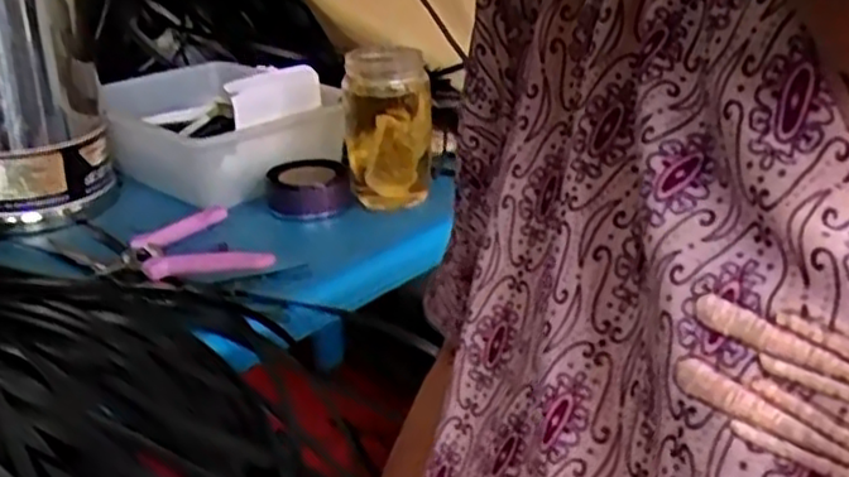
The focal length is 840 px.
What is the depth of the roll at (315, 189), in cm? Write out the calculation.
Endpoints: (266, 191), (351, 191)
Physical size ≈ 8.2 cm
Apparent size = 351 − 266 = 85 px
Distance from the camera = focal length × physical size ÷ apparent size = 840 × 8.2 ÷ 85 = 81.0 cm
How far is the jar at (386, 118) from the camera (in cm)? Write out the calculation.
Endpoints: (384, 45), (393, 209)
Physical size ≈ 15.3 cm
Apparent size = √((393 − 384)² + (209 − 45)²) = 164 px
Distance from the camera = focal length × physical size ÷ apparent size = 840 × 15.3 ÷ 164 = 78.4 cm
